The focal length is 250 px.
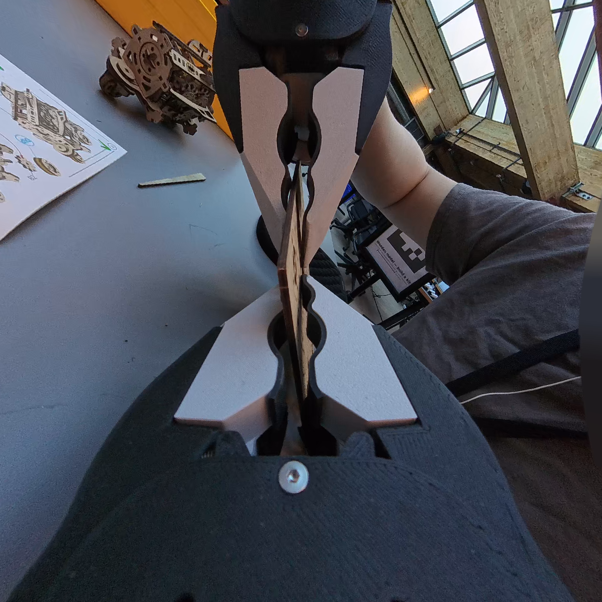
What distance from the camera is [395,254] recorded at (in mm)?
827

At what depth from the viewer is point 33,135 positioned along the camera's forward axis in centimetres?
16.3

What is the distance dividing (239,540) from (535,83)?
5.354 metres

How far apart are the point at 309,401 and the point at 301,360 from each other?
31mm

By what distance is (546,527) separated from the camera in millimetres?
189

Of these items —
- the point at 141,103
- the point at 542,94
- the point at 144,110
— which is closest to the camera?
the point at 141,103

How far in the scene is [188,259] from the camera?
212 millimetres

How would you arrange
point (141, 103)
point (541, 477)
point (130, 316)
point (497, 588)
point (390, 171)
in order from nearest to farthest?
point (497, 588) < point (130, 316) < point (541, 477) < point (141, 103) < point (390, 171)

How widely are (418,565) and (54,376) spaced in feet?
0.482

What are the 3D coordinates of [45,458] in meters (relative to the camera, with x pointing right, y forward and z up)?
(-0.098, 0.097, -0.061)

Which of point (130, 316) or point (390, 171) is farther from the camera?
point (390, 171)

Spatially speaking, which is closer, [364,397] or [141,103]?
[364,397]

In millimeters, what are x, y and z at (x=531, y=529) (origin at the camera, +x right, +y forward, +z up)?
(176, 193, -174)

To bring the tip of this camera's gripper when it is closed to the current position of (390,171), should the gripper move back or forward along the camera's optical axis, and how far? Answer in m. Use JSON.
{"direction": "forward", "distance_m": 0.183}

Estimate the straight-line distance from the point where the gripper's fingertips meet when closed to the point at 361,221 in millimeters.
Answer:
3853

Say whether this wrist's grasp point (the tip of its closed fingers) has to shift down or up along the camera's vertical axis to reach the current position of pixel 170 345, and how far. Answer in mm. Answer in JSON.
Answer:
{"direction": "down", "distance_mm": 43}

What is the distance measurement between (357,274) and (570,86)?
5082 mm

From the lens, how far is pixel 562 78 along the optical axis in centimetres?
329.8

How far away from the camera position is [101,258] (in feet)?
0.513

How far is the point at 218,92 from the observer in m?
0.131

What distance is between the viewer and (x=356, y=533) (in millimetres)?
43

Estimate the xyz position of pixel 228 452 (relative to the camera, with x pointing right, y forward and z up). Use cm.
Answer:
(-1.6, 5.7, -3.4)

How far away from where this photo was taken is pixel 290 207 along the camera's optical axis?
0.383ft

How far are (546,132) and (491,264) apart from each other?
5.328m

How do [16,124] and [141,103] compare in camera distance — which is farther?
[141,103]

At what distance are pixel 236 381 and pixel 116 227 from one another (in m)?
0.167

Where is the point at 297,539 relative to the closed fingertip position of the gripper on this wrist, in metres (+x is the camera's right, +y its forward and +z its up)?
(0.000, -0.110, -0.054)
